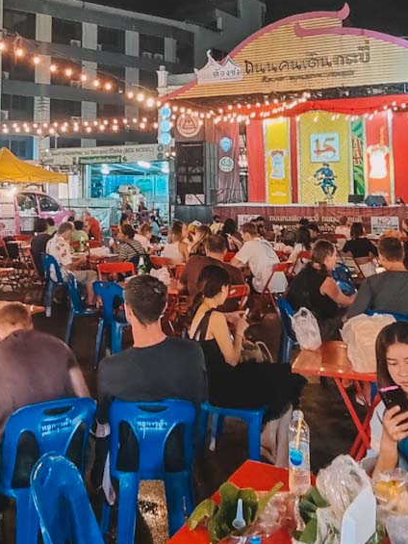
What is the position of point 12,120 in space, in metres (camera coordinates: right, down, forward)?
(-10.78, -8.48, 30.68)

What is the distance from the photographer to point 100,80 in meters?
16.5

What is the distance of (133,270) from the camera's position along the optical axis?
915 cm

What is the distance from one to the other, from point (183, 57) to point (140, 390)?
38320mm

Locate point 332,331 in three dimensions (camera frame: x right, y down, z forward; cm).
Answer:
(133, 59, 643)

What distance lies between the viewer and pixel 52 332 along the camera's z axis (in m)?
8.62

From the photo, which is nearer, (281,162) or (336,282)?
(336,282)

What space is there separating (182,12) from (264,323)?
36.2m

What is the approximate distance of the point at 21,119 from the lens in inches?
1233

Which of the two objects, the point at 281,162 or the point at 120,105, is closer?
the point at 281,162

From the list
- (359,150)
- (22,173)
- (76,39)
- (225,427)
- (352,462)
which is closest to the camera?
(352,462)

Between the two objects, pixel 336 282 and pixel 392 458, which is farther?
pixel 336 282

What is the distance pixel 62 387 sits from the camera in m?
3.36

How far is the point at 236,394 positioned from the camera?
166 inches

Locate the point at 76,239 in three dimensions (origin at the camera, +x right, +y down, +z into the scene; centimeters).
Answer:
(-271, -71, 1202)

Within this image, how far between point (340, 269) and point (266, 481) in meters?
7.01

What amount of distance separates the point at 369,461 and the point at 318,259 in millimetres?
4296

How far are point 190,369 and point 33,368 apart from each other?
89 cm

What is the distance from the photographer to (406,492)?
2.22 metres

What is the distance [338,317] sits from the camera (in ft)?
21.8

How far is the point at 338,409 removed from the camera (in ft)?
19.5

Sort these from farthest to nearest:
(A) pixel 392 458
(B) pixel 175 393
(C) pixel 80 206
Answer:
(C) pixel 80 206 > (B) pixel 175 393 > (A) pixel 392 458

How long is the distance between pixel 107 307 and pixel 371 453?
409cm
